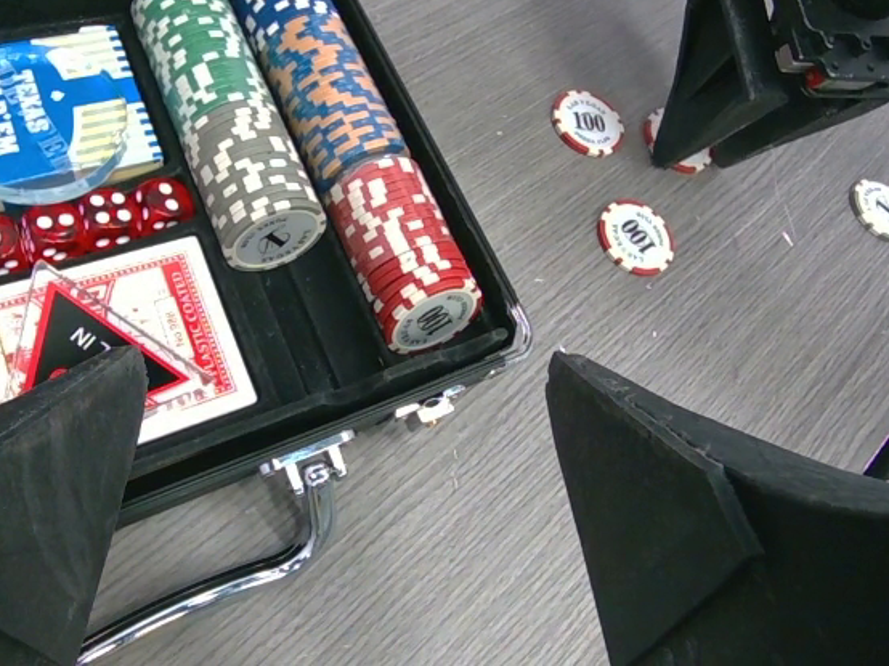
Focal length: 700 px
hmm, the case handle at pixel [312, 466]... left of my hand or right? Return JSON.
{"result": "left"}
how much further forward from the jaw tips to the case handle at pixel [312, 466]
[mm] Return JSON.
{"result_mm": 17}
